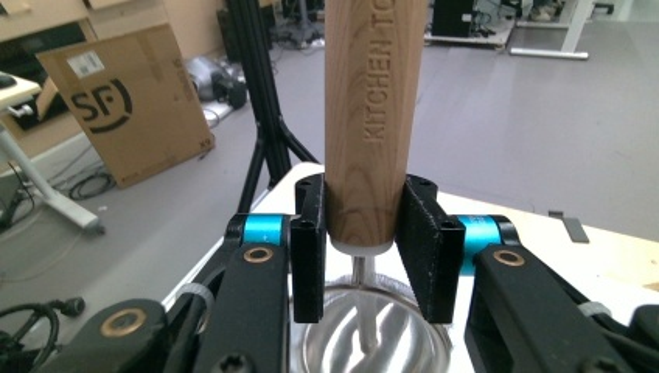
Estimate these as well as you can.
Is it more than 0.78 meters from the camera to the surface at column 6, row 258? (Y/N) Y
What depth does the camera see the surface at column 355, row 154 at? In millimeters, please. I'd estimate 87 millimeters.
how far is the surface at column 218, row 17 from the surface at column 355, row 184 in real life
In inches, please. 125.6 inches or so.
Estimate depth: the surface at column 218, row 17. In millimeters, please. Estimated at 2796 millimeters.
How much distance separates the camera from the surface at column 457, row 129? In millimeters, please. 1847 millimeters from the camera.
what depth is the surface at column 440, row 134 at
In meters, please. Around 1.828 meters.
